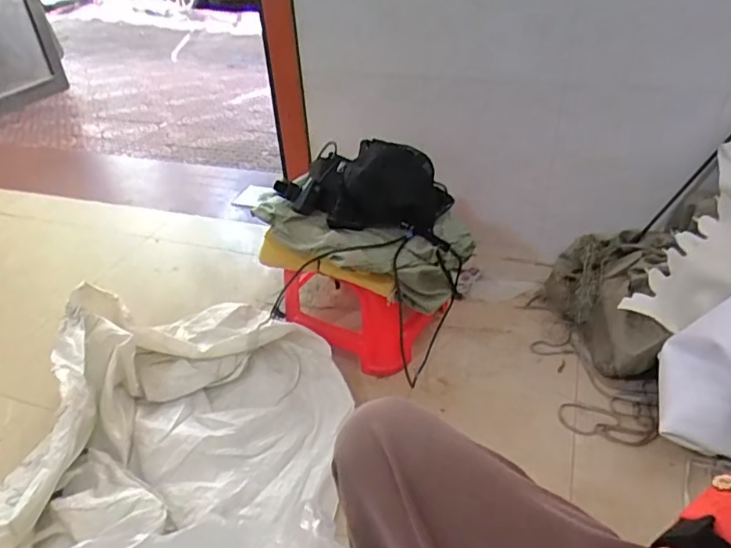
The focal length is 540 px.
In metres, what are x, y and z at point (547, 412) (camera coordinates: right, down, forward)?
(0.355, 0.269, 1.058)

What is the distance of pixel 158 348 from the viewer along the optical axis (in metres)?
1.106

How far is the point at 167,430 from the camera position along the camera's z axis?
0.978 m

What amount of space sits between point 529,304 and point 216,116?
1.689 m

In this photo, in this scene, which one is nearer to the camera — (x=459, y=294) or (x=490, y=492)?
(x=490, y=492)

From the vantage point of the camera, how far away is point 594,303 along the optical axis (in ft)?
3.909

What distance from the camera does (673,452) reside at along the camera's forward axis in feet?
3.187

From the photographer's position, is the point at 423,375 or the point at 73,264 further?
the point at 73,264

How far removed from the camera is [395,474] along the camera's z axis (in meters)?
0.425

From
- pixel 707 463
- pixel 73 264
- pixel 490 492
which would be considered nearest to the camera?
pixel 490 492

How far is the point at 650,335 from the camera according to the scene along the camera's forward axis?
1.064 metres

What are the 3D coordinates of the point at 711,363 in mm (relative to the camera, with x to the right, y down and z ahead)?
(609, 157, 957)

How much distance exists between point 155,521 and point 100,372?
33.6cm

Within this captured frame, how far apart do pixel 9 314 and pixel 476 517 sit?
132.6 centimetres

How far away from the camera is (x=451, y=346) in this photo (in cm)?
118.2

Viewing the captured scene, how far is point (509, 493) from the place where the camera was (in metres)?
0.415

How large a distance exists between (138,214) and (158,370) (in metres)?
0.707

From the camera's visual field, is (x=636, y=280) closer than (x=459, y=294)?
Yes

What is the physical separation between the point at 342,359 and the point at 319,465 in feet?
0.781

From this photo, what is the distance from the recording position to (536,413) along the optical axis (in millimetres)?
1051

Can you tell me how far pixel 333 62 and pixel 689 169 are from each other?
3.371 ft

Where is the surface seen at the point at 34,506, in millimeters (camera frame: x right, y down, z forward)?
(-463, 326, 763)

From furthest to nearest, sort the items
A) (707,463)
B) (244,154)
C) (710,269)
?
(244,154), (710,269), (707,463)
